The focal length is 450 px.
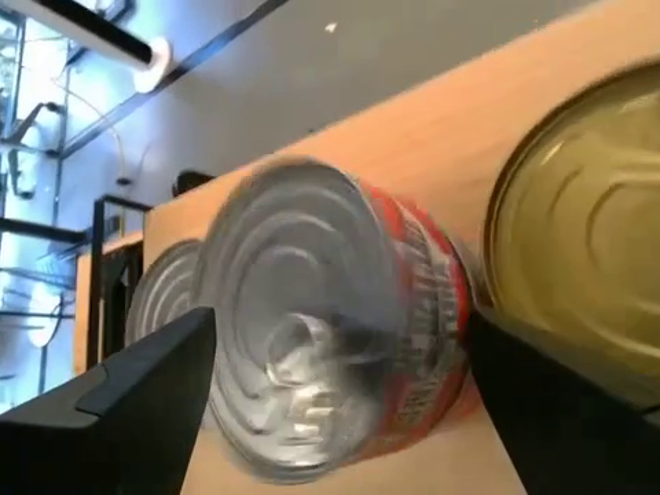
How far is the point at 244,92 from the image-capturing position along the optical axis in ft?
5.953

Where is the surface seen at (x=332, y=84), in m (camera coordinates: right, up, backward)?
(0.005, 0.561, -1.532)

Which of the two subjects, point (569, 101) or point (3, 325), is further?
point (3, 325)

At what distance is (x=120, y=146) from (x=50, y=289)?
99.8cm

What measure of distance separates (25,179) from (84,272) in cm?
306.7

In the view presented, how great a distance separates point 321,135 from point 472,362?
0.139m

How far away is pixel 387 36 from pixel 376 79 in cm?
14.3

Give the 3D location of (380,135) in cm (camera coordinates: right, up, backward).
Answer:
(2.1, 4.8, -19.3)

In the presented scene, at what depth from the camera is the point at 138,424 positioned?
0.212 feet

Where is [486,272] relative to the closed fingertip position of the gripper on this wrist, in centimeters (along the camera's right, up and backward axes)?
(3.8, 1.2, -1.1)

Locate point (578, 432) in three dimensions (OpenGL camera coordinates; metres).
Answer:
(0.038, -0.029, -0.071)

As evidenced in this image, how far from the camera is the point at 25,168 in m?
3.054

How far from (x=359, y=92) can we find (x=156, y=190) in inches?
44.82

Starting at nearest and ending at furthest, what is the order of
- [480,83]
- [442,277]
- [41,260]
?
[442,277], [480,83], [41,260]

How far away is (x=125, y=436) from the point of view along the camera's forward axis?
0.200ft

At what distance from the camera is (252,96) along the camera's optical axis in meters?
1.780

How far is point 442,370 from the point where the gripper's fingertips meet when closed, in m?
0.027

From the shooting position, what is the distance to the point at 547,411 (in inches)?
3.07

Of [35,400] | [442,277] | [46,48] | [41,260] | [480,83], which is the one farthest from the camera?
[46,48]

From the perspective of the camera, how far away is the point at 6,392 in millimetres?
2815

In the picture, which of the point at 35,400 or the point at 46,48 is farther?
the point at 46,48

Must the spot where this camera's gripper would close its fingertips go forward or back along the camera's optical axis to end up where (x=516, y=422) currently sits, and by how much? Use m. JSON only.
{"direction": "back", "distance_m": 0.022}

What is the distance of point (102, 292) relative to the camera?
542mm

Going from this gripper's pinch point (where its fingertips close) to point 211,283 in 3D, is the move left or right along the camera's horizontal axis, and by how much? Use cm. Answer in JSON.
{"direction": "left", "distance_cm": 4.0}

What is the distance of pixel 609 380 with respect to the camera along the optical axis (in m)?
0.070

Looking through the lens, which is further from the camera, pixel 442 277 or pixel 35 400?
pixel 442 277

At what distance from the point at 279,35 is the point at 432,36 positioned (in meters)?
0.688
